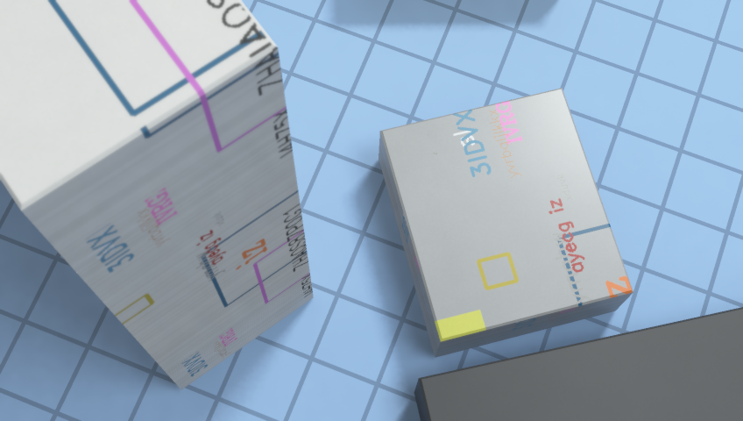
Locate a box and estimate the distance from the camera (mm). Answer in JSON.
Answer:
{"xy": [501, 222], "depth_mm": 402}

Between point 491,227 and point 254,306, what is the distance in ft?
0.304

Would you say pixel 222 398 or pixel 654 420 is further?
pixel 222 398

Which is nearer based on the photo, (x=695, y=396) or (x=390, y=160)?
(x=695, y=396)

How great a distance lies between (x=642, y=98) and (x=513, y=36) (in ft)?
0.198

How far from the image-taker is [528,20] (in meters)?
0.464

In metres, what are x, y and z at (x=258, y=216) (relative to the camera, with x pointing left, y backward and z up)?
(0.032, -0.303, -0.002)

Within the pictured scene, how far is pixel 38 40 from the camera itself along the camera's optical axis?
22.4 cm

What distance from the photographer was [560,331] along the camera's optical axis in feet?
1.377

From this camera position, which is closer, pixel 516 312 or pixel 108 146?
pixel 108 146

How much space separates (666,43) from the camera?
461 mm

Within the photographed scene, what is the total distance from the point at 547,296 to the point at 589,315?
0.104 feet

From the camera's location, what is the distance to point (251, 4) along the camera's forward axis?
46.4cm

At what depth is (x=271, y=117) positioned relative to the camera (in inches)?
9.95

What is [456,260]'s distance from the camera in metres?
0.397

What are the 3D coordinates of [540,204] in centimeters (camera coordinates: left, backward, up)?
(-6.3, -40.4, 0.2)

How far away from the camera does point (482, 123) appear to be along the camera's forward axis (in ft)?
1.360

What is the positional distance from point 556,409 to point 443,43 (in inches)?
6.54
